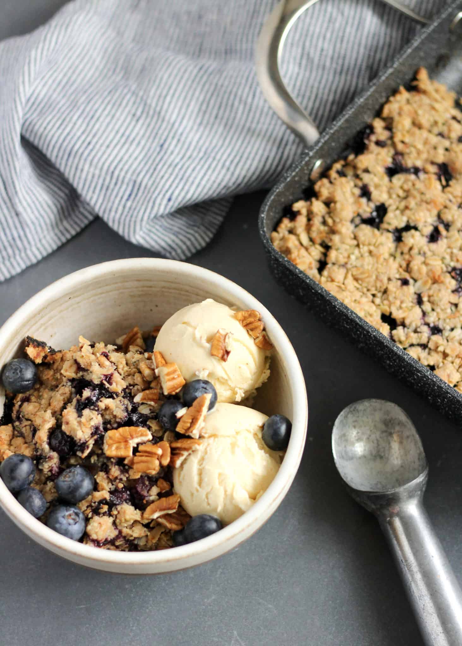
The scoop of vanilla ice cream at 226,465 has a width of 5.0 centimeters.
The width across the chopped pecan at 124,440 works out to 1.3 centimeters.
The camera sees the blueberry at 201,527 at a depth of 39.1 centimeters.
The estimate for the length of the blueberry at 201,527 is 1.8 centimeters.
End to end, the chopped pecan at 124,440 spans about 2.1 centimeters.
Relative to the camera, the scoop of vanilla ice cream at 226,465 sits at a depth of 40.2 centimeters.
